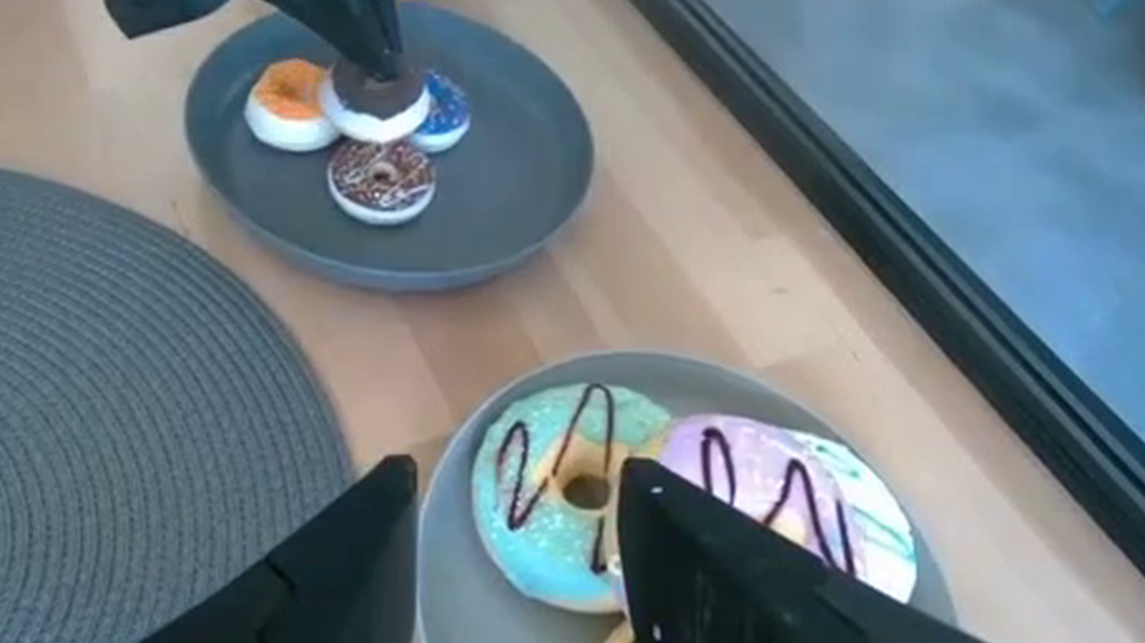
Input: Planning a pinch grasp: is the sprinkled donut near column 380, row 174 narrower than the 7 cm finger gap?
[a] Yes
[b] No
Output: a
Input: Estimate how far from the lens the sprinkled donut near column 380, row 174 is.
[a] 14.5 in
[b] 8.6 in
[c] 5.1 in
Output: a
